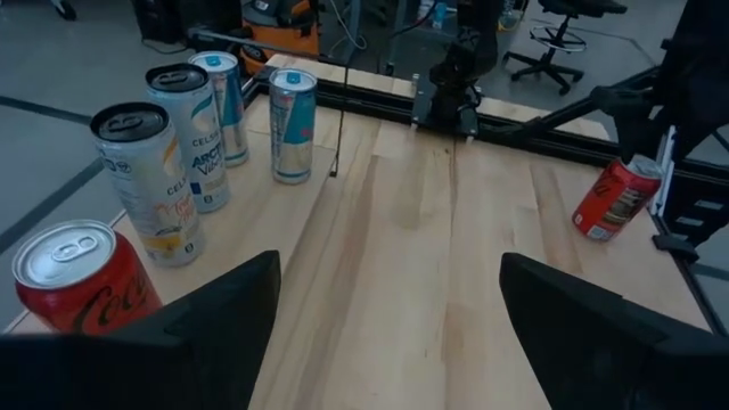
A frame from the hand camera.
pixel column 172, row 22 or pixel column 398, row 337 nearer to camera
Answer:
Pixel column 398, row 337
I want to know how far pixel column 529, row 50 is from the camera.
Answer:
Approx. 339 centimeters
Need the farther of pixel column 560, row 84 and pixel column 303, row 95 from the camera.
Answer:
Pixel column 560, row 84
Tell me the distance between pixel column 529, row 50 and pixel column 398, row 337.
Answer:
Approx. 370 centimeters
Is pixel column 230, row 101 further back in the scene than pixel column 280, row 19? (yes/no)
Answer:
No
